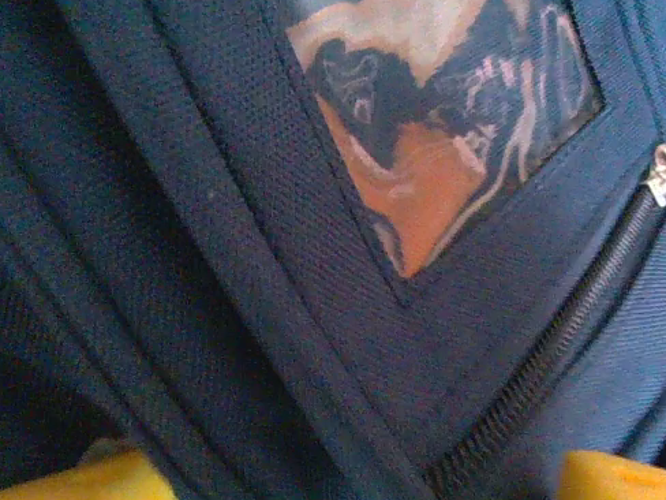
The zipper located at <565, 346> is how far from the camera? Round it. Tell me briefly.
Approximately 0.12 m.
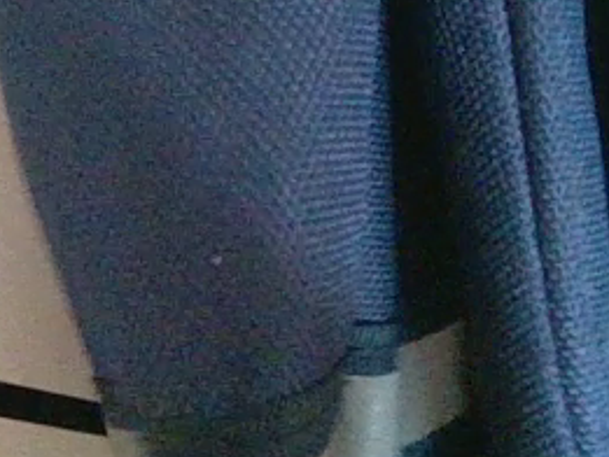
The backpack located at <535, 103> is how far from the camera? Round it. Tell me briefly.
Approximately 0.10 m.
